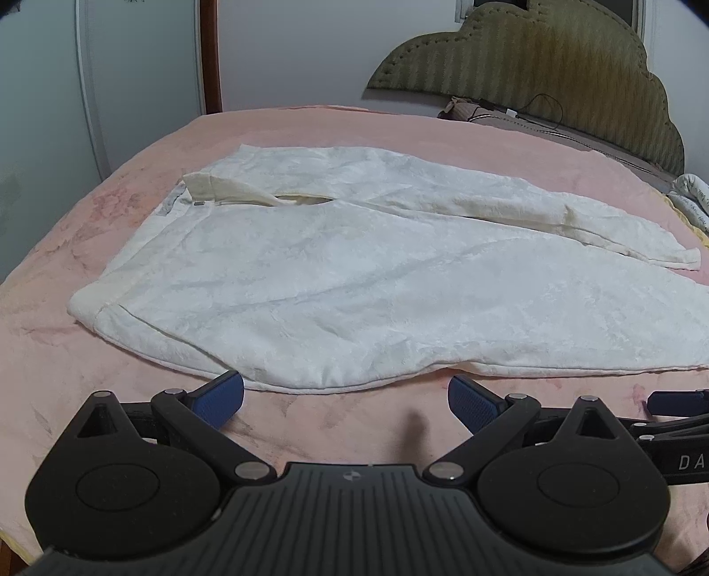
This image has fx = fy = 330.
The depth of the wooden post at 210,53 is 105.1cm.
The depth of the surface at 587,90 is 102.8cm.
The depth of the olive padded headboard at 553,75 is 102.4cm.
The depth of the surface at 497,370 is 18.9cm.
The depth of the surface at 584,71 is 97.1cm.
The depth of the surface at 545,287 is 25.0cm.
